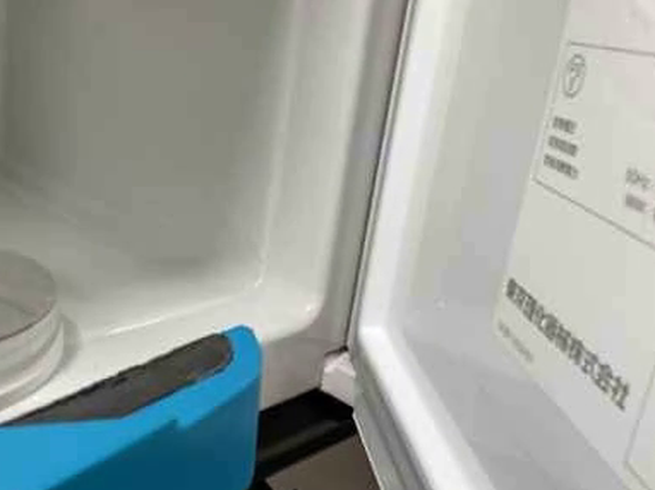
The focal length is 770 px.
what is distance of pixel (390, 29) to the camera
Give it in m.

Approximately 0.269 metres

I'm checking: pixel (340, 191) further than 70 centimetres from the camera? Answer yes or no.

No

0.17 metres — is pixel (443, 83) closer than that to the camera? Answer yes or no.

No

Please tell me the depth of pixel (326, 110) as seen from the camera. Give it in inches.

Approximately 11.2 inches

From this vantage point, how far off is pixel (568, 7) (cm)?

Approximately 18.9 centimetres

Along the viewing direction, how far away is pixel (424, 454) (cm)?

Approximately 21.5 centimetres

